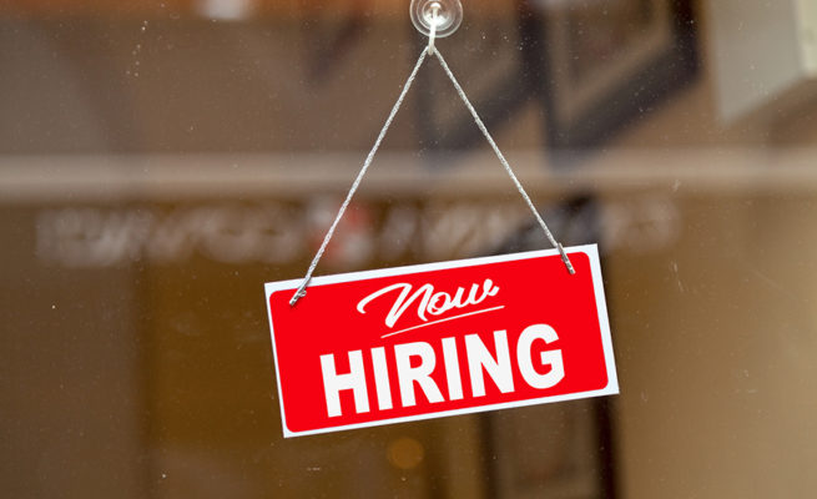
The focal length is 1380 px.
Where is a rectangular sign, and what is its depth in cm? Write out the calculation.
Pixel: (440, 339)
Edge pixels: (276, 359), (605, 319)
Size in pixels = sqrt((605 - 276)**2 + (359 - 319)**2) = 331 px
Physical size ~ 26.8 cm
Depth = focal length * physical size / size in pixels = 1380 * 26.8 / 331 = 111.7 cm
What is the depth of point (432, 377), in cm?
111.0
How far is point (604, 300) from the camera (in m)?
1.134
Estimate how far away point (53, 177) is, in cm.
112.4
